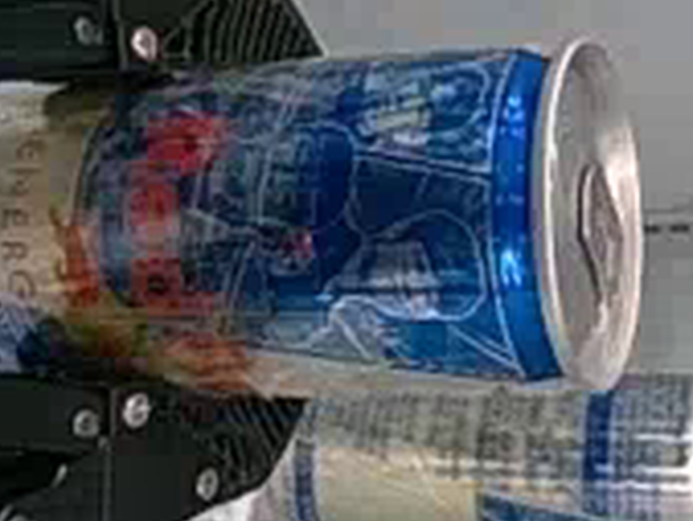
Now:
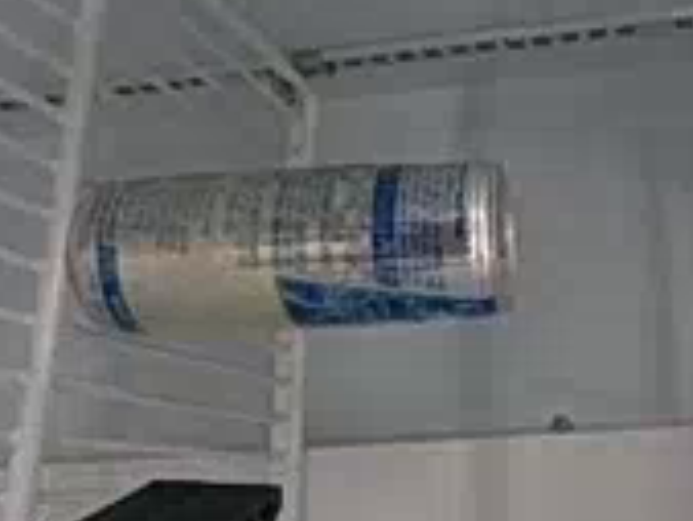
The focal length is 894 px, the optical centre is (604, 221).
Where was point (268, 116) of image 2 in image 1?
hidden
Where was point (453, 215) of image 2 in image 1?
[674, 439]
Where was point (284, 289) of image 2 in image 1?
[483, 506]
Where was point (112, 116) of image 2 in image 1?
hidden
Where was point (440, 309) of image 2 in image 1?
out of view
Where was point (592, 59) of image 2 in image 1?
out of view
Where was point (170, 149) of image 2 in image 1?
hidden
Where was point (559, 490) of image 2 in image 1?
out of view
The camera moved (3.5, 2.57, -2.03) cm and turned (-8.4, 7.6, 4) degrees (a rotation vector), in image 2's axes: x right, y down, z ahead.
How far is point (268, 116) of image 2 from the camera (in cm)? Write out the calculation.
Same point in image 1: hidden, so can't triangulate
Depth: about 47.1 cm
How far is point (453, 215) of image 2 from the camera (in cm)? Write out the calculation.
Same point in image 1: (674, 439)
Lens distortion: small
Corrected for the turn = (674, 439) rotated by (8.4, -7.6, -4) degrees = (565, 302)
Parallax in x = 565 - 453 = 112 px
Pixels from centre = 565 - 604 = -39 px
Depth = (focal length * move right - pixels from centre * move ahead) / parallax = (894 * 3.5 - (-39) * (-2.03)) / 112 = (3129 - 79.17) / 112 = 3049.83 / 112 = 27.2 cm
